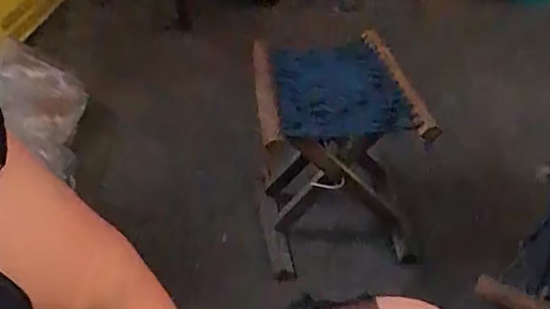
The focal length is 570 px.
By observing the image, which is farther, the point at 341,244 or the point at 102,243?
the point at 341,244

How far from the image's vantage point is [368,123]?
95.4 centimetres

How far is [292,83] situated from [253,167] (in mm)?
191

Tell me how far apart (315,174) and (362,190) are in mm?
87

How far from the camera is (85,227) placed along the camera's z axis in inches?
12.94

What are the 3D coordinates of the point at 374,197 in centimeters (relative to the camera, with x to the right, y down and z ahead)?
(17.4, 7.6, 100.0)

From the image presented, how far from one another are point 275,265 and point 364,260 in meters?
0.16

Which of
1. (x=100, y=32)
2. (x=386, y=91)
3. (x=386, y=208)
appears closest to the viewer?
(x=386, y=91)

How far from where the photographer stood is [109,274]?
1.095 ft

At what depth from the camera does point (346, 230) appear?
1.06 m

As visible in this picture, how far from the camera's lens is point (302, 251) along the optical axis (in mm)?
1094

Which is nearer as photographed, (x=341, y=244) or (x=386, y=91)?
(x=386, y=91)

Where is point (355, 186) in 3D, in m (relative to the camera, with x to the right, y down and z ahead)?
(0.140, 0.057, 0.998)

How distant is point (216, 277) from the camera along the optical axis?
3.506 ft

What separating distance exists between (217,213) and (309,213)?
0.564 feet

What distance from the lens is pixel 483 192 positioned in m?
1.03

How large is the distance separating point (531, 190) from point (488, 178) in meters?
0.07

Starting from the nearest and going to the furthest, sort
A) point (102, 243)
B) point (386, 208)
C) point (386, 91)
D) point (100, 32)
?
point (102, 243) < point (386, 91) < point (386, 208) < point (100, 32)

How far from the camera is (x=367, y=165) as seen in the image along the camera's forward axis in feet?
3.53

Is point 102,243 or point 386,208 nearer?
point 102,243

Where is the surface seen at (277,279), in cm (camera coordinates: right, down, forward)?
(0.5, 22.7, 103.6)

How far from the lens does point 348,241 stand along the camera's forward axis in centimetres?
106.6

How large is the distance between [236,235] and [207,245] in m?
0.06
